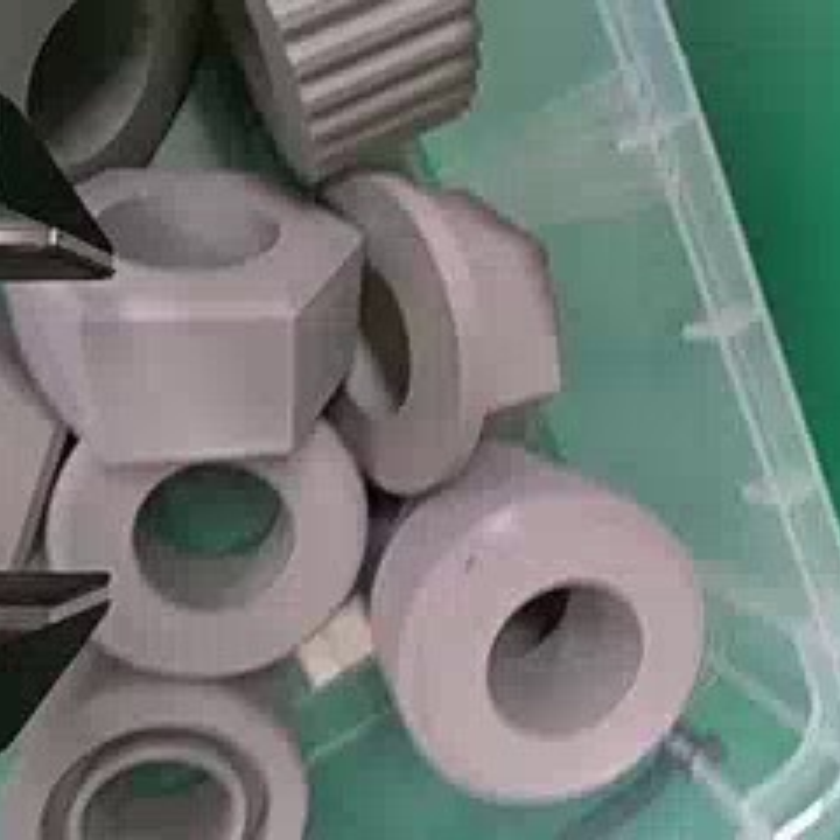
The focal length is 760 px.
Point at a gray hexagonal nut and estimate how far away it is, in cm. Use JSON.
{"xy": [187, 358], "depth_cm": 18.5}
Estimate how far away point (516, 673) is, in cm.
25.3
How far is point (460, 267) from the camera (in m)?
0.20
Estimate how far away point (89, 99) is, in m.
0.23
